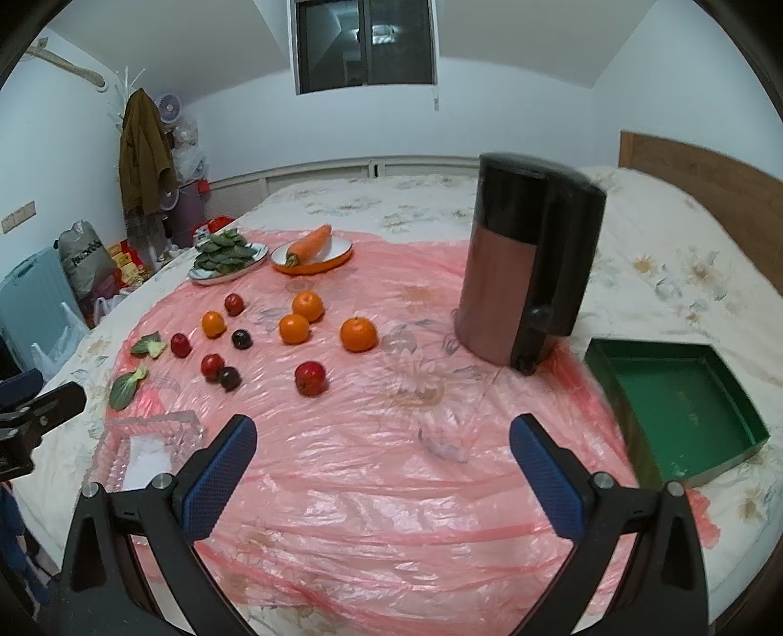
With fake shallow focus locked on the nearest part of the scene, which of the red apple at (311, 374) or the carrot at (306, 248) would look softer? the carrot
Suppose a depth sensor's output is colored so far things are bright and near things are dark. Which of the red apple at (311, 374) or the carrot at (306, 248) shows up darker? the red apple
